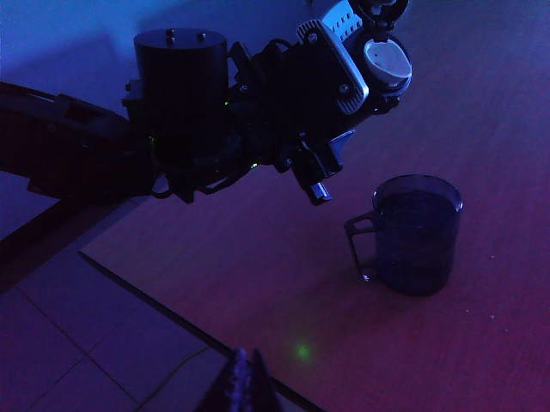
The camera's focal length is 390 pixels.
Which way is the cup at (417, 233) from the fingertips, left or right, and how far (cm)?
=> I'd say 12.3 cm to the right.
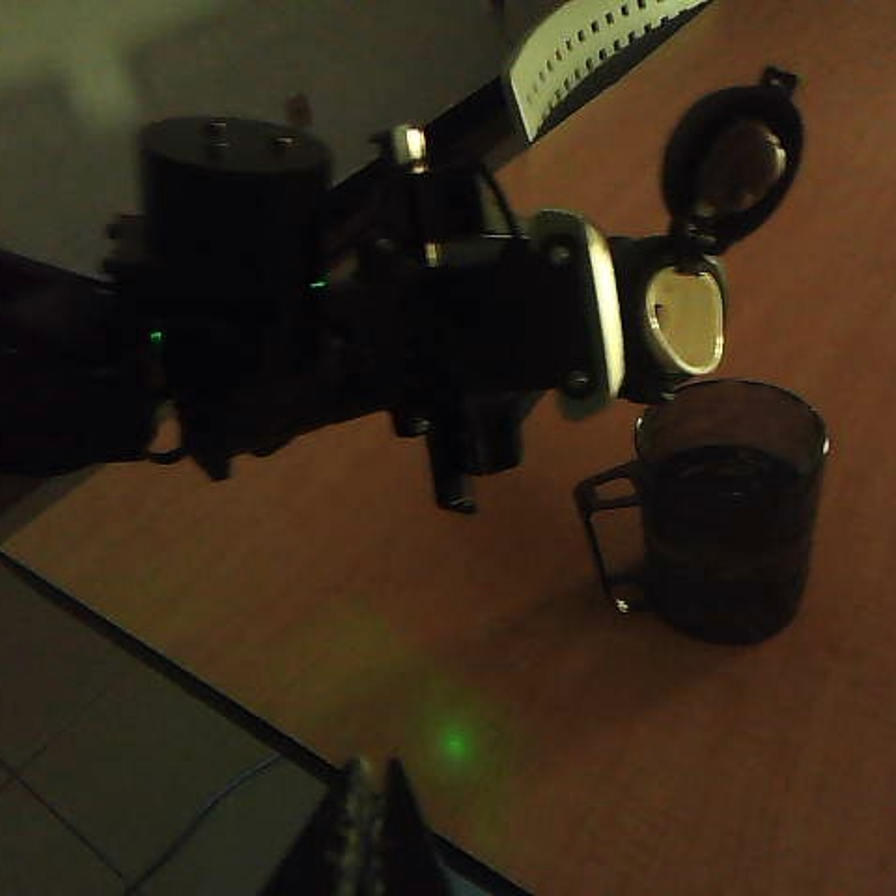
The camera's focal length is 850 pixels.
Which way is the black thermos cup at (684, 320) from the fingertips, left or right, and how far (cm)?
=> I'd say 10.1 cm to the right.
